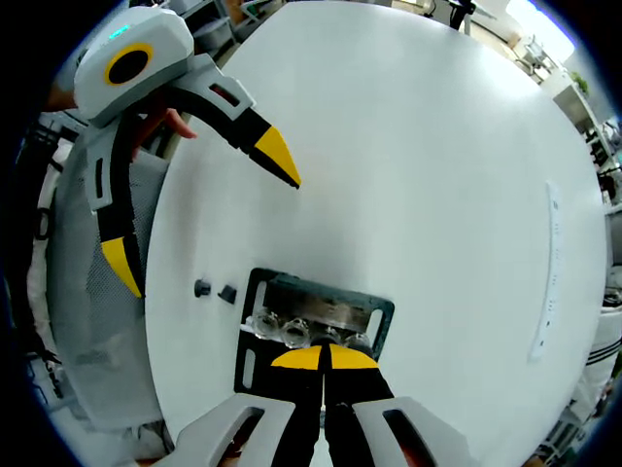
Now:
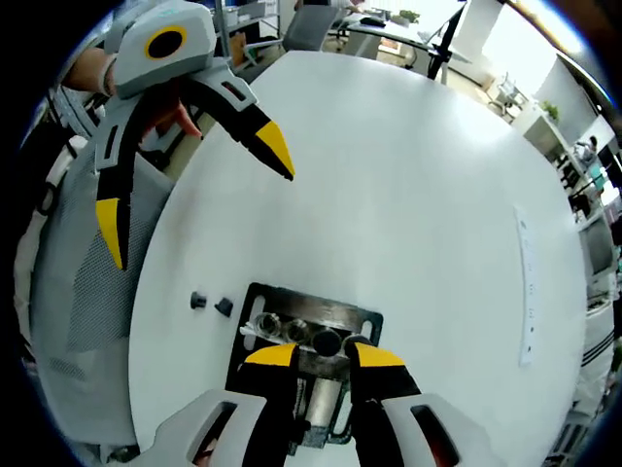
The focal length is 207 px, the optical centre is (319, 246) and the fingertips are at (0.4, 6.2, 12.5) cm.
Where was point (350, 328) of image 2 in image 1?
[353, 327]
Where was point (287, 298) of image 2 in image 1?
[289, 291]
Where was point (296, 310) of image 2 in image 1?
[298, 308]
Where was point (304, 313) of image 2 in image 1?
[305, 312]
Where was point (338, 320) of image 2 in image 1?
[341, 319]
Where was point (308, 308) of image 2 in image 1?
[310, 306]
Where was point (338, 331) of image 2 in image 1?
[341, 330]
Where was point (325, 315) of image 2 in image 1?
[327, 314]
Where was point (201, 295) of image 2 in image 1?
[205, 282]
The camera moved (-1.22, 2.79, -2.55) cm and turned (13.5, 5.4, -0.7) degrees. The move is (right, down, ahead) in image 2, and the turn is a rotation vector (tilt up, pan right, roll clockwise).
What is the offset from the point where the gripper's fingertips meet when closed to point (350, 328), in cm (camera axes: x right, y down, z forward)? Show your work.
Same point in image 1: (353, 327)
Lens distortion: small
Corrected for the turn = (353, 327) rotated by (-13.5, -5.4, 0.7) degrees = (335, 389)
Shift in y = 389 - 328 = 61 px
Pixels from centre = 389 - 246 = 143 px
Depth = (focal length * move down - pixels from centre * move ahead) / shift = (207 * 2.79 - 143 * (-2.55)) / 61 = (577.53 - (-364.65)) / 61 = 942.18 / 61 = 15.4 cm
Right of the camera: about 2.4 cm
Down from the camera: about 6.6 cm
From the fingertips = (right, down, depth) - fingertips = (2.4, 6.6, 15.4) - (0.4, 6.2, 12.5) = (2.0, 0.4, 2.9) cm
Is that point where the fingertips would close? no
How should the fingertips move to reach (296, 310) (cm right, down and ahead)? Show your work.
Same point in image 1: (298, 308)
Lens distortion: small
Corrected for the turn = (298, 308) rotated by (-13.5, -5.4, 0.7) degrees = (273, 367)
Shift in y = 367 - 310 = 57 px
Pixels from centre = 367 - 246 = 121 px
Depth = (focal length * move down - pixels from centre * move ahead) / shift = (207 * 2.79 - 121 * (-2.55)) / 57 = (577.53 - (-308.55)) / 57 = 886.08 / 57 = 15.5 cm
Right of the camera: about -1.8 cm
Down from the camera: about 5.1 cm
From the fingertips = (right, down, depth) - fingertips = (-1.8, 5.1, 15.5) - (0.4, 6.2, 12.5) = (-2.2, -1.1, 3.0) cm
Is that point where the fingertips would close? no
